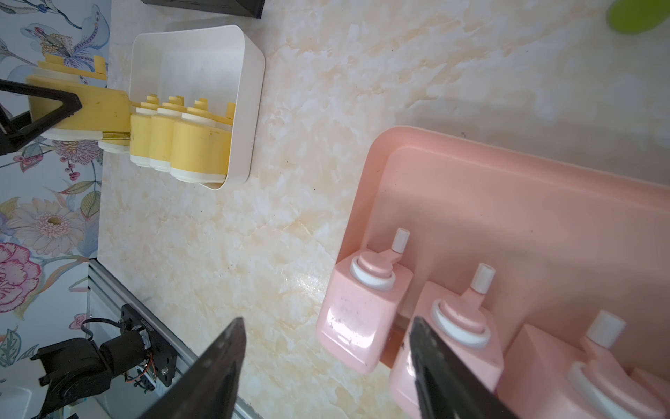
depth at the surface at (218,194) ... 359 mm.
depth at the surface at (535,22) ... 178 mm.
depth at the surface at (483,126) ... 196 mm.
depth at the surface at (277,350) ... 314 mm.
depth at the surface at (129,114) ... 317 mm.
